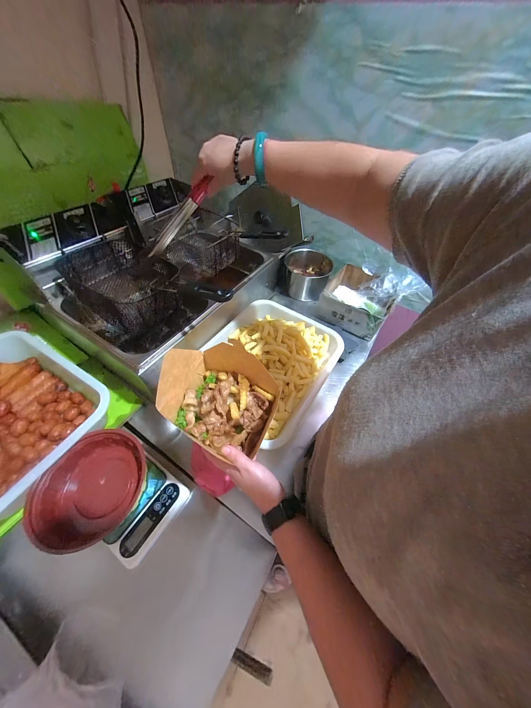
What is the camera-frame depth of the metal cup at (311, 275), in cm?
85.7
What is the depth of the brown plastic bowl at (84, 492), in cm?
40.4
